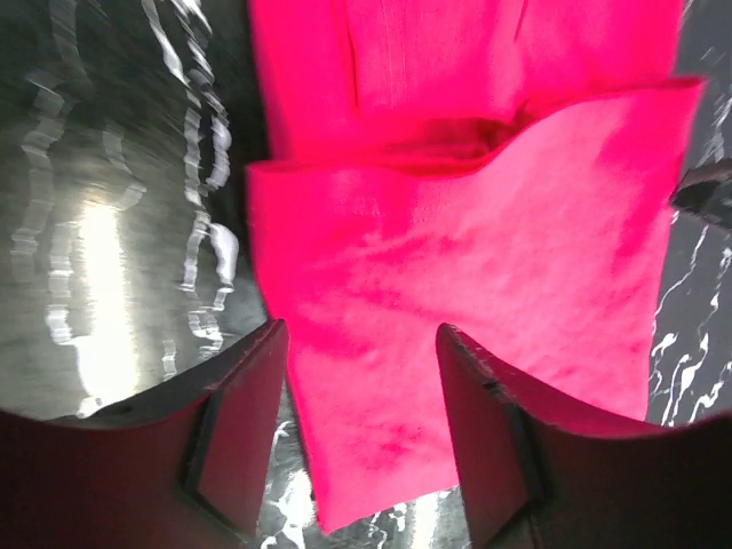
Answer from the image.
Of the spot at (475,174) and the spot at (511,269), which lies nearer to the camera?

the spot at (475,174)

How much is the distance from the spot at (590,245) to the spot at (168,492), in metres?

0.241 meters

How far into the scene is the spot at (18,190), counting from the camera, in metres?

0.164 meters

